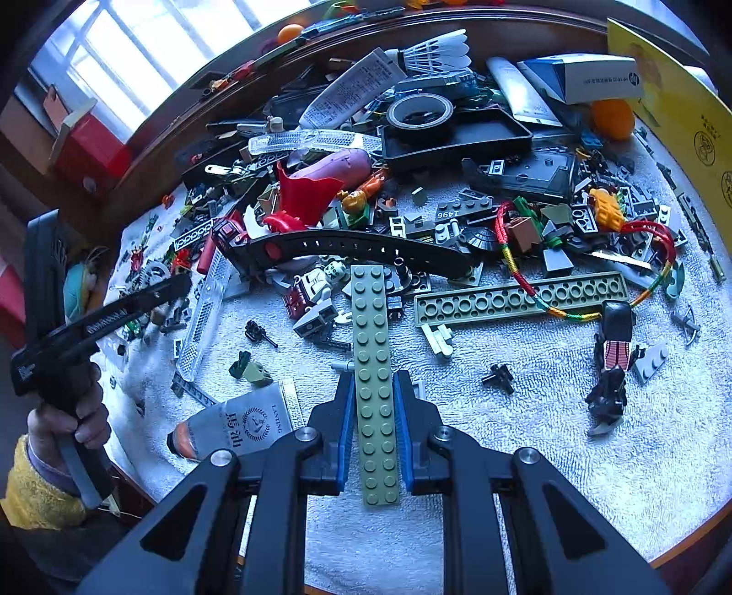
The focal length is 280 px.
From the camera's point of view, is point (511, 278) more than 0.3 metres away?
no
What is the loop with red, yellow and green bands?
It is a braided cord that looks like a bracelet.
How far is the long olive studded plate at (374, 366) from me, looking through this camera in meters?
Estimated at 0.121 metres.
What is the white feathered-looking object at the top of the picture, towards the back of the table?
It is a shuttlecock.
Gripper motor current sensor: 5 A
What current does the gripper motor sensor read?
5 A
Distance of the black watch strap at (352, 250) from the lens in meters?
Its depth is about 0.145 metres.
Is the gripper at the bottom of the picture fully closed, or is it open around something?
It is partly open, with its jaws on either side of a long olive studded piece.
what is distance between the black tray at (457, 133) and the black watch strap at (352, 250)
Report lengths in meters.
Just about 0.120 metres.
